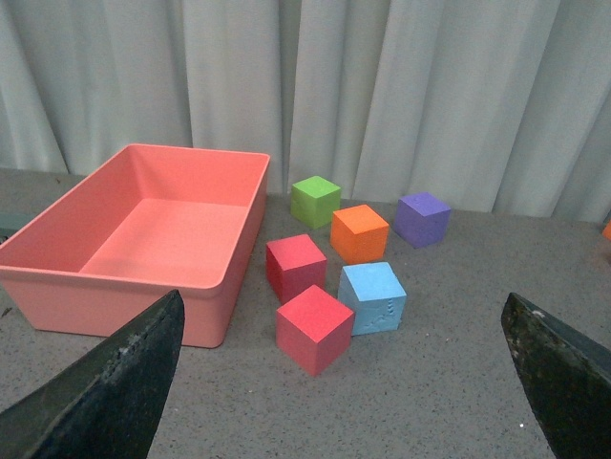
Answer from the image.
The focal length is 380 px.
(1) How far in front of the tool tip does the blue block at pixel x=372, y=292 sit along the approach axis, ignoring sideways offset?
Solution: 0.262 metres from the fingertips.
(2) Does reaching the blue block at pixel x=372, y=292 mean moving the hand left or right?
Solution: For the blue block at pixel x=372, y=292, it's right.
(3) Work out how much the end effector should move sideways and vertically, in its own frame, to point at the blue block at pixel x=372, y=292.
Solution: It's 0.068 metres right and 0.201 metres down.
